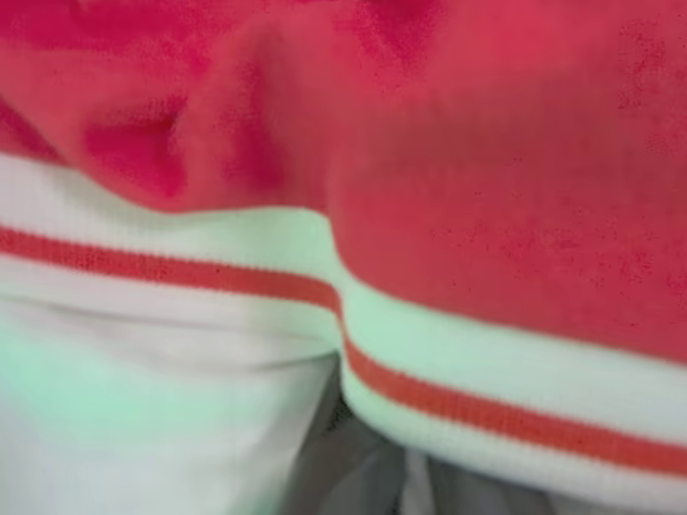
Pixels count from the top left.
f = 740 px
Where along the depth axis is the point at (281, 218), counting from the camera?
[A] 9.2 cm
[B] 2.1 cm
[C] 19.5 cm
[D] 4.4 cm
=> [A]
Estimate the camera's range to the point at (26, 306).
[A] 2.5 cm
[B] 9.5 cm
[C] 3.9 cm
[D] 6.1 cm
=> [B]
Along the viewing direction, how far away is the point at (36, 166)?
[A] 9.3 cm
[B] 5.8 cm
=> [A]
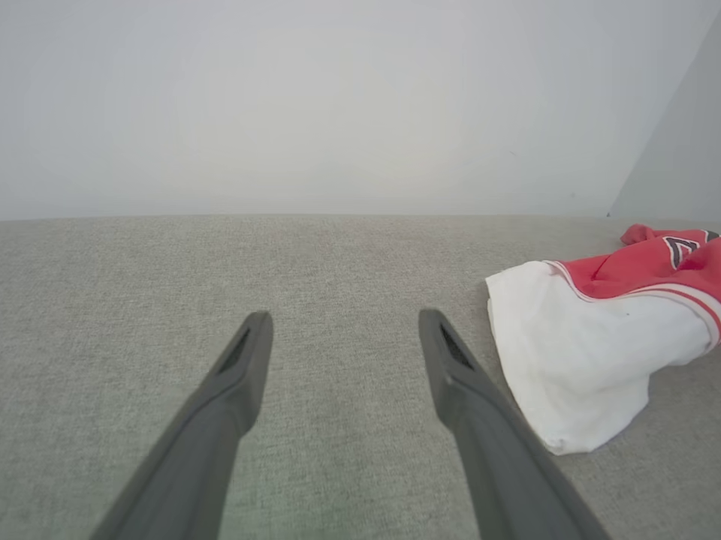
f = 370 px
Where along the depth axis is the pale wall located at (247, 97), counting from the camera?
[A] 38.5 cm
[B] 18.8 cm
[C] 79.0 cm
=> [A]
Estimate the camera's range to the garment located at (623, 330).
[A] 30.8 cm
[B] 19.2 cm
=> [B]
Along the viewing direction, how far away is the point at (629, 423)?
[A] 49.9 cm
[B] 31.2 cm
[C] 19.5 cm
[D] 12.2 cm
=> [C]
